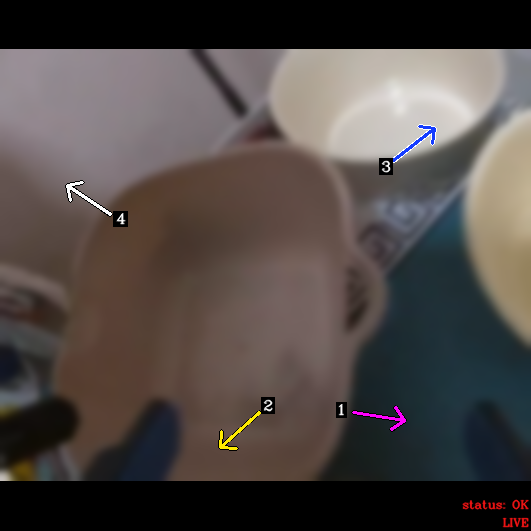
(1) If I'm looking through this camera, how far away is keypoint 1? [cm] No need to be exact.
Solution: 16
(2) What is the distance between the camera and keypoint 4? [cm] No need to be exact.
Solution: 65
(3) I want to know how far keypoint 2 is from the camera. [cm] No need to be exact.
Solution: 18
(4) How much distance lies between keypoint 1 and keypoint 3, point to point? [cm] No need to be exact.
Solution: 15
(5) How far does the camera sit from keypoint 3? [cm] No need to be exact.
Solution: 20
